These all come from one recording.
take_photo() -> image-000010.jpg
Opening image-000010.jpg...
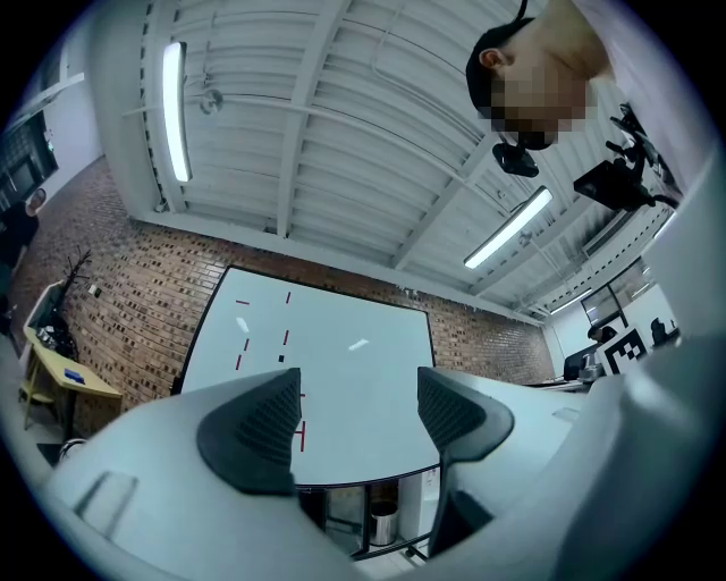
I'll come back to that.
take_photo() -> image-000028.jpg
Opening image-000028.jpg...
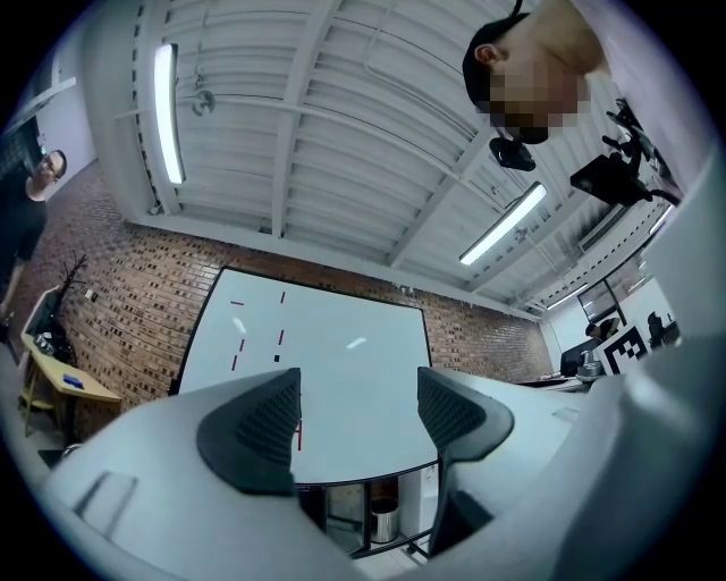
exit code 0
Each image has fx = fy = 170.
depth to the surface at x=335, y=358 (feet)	2.4
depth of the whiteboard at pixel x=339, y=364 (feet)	2.4
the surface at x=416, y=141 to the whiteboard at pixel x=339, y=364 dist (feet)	5.9
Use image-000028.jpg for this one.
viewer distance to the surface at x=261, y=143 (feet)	3.7
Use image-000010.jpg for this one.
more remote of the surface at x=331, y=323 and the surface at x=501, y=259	surface at x=501, y=259
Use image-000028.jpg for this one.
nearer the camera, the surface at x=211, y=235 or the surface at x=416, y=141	surface at x=416, y=141
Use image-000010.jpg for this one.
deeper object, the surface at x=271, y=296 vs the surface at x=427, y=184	surface at x=427, y=184
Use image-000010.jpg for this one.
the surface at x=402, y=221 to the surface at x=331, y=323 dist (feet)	5.2
